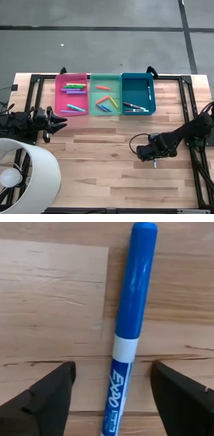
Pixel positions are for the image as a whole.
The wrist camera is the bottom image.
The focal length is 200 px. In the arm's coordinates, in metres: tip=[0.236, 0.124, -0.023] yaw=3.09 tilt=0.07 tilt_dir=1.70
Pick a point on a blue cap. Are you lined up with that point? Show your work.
Blue cap: pixel (132, 304)
Going straight down, the gripper lands at: (113, 369)
Error right in the picture ≈ 0.004 m
Error up in the picture ≈ 0.040 m
Picture right, in the arm's axes = (cos(yaw), sin(yaw)) = (cos(3.09), sin(3.09)) = (-0.999, 0.052)
Picture up, in the arm's axes = (-sin(yaw), cos(yaw)) = (-0.052, -0.999)
Move = error right × picture right + error up × picture up = 0.004 × (-0.999, 0.052) + 0.040 × (-0.052, -0.999) = (-0.006, -0.040) m
Target = tip + move = (0.236, 0.124) + (-0.006, -0.040) = (0.230, 0.084) m
Length of the move = √((-0.006)² + (-0.040)²) = 0.040 m
Lined up (within 0.02 m)? 0.040 ≥ 0.02, so no
